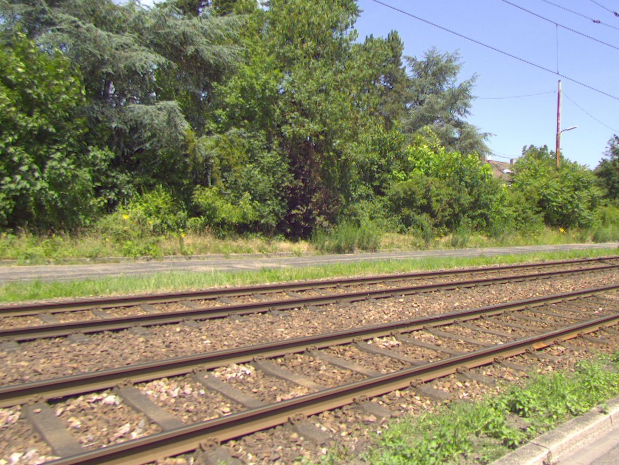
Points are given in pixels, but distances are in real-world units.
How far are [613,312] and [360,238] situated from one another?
13630 mm

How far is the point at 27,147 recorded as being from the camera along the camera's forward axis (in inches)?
590

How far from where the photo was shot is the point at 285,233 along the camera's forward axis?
70.2ft

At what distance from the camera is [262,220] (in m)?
19.8

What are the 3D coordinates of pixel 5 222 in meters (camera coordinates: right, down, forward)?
(-8.60, -0.26, 14.93)

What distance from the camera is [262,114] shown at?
76.5 feet

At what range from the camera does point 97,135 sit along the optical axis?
57.3 ft

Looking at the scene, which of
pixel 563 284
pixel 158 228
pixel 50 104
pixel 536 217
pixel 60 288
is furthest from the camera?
pixel 536 217

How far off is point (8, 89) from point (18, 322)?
36.9 feet

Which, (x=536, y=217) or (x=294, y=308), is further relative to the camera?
(x=536, y=217)

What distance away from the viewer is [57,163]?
14596 mm

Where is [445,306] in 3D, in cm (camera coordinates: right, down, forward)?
(231, 121, 901)

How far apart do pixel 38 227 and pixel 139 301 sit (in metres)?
8.78

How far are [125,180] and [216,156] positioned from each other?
325 cm

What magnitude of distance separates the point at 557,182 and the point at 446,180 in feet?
39.6

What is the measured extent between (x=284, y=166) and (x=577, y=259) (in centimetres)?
1106

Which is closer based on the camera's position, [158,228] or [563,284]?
[563,284]

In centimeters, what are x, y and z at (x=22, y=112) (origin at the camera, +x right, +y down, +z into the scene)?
(-833, -334, 1531)

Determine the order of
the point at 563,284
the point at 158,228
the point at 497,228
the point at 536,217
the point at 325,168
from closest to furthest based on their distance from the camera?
the point at 563,284
the point at 158,228
the point at 325,168
the point at 497,228
the point at 536,217

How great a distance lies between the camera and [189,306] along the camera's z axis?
27.9ft

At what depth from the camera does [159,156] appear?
60.6ft

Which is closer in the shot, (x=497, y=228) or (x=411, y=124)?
(x=497, y=228)

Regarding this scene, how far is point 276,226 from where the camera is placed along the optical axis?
21.1 metres
